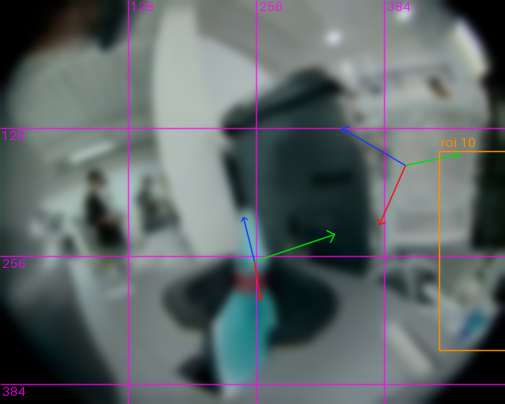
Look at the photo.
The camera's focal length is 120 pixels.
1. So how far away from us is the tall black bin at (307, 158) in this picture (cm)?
33.9
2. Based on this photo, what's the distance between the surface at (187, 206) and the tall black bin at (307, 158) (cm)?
44.9
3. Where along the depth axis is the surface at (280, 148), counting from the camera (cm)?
37.7
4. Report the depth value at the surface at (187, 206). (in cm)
41.3
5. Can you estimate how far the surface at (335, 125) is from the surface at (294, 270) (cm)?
39.3
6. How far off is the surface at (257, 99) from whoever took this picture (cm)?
30.3
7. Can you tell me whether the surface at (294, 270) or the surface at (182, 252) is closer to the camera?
surface at (294, 270)
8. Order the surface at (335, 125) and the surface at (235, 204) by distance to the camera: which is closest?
surface at (335, 125)
